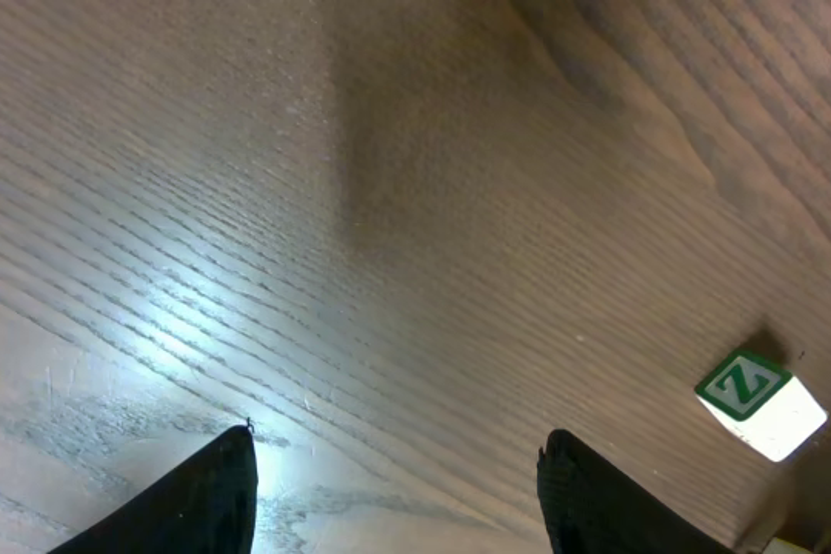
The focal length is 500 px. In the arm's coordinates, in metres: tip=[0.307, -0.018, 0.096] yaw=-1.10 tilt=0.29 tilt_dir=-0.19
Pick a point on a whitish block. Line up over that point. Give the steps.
Whitish block: at (753, 394)
Going straight down, the gripper lands at: (349, 302)
Gap right in the image ≈ 0.169 m
Gap up in the image ≈ -0.041 m
Image right, in the arm's axes = (cos(yaw), sin(yaw)) = (cos(-1.10), sin(-1.10)) = (0.454, -0.891)
Image up, in the arm's axes = (-sin(yaw), cos(yaw)) = (0.891, 0.454)
Move = gap right * image right + gap up * image up = 0.169 * (0.454, -0.891) + (-0.041) * (0.891, 0.454) = (0.040, -0.169) m
Target = tip + move = (0.307, -0.018) + (0.040, -0.169) = (0.347, -0.187) m
Distance to move = sqrt(0.040^2 + (-0.169)^2) = 0.174 m
Lined up before the move (within 0.02 m)? 0.174 >= 0.02, so no
